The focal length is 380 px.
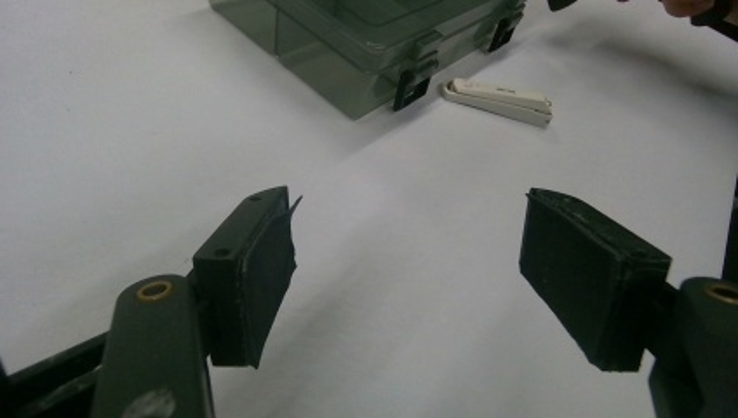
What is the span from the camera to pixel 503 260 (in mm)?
178

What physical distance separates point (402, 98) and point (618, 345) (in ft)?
0.527

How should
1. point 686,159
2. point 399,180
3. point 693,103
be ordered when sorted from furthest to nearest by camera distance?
1. point 693,103
2. point 686,159
3. point 399,180

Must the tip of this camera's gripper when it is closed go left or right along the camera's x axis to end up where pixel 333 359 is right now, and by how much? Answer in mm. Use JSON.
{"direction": "left", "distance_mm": 23}

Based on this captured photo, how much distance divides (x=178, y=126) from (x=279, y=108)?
49 mm

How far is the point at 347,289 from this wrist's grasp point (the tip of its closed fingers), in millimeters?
53

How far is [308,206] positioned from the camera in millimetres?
168

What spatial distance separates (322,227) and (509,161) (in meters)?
0.121

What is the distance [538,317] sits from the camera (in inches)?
6.47

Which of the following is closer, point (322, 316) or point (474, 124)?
point (322, 316)

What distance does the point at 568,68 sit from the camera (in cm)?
30.1

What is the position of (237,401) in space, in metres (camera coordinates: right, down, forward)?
(-0.042, 0.061, 0.120)

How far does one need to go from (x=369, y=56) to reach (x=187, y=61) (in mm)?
102

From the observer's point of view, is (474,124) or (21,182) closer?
(21,182)

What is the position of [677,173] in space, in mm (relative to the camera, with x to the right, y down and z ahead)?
(210, -24, 255)

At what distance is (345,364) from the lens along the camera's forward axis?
5.29 inches

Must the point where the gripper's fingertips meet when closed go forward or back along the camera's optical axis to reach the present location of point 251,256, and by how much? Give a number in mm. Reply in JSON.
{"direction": "back", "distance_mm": 39}

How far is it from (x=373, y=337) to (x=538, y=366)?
69mm

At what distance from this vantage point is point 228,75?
203 millimetres

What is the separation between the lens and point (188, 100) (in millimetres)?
186

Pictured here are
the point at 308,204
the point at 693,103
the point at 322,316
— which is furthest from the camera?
the point at 693,103

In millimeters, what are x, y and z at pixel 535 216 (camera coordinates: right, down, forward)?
(43, 2, 97)

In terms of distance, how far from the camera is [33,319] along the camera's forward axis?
0.119 meters

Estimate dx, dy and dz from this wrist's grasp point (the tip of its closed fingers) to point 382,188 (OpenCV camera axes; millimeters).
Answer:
(-4, -12, 73)

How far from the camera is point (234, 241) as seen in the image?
0.074 meters

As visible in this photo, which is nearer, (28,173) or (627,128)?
(28,173)

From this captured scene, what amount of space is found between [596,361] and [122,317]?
3.48 inches
